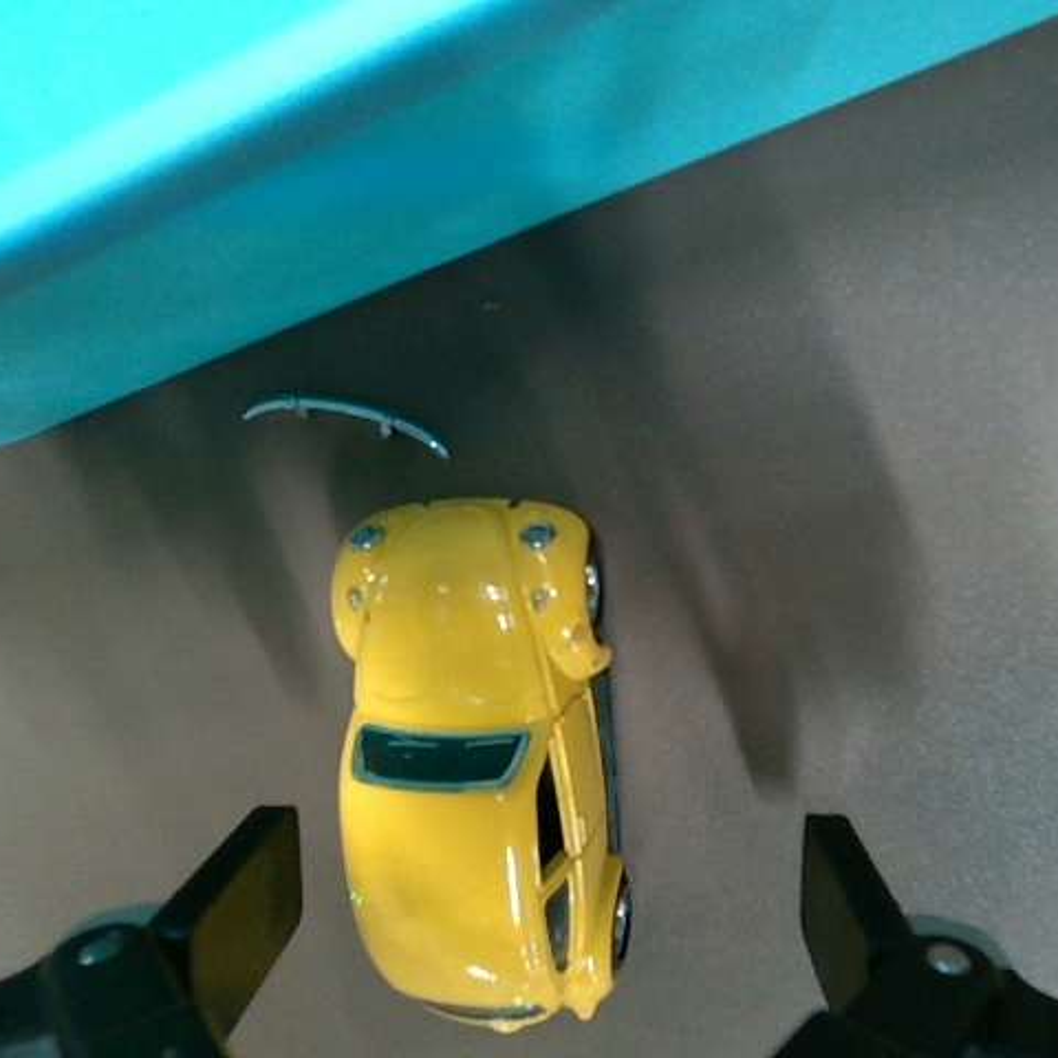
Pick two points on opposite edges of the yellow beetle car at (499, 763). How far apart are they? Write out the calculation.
Real span ≈ 5.1 cm
Edge pixels: (341, 776), (613, 754)
Apparent span = √((613 - 341)² + (776 - 754)²) = 273 px
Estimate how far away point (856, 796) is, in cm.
16.1
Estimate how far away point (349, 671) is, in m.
0.176
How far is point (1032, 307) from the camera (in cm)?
13.4
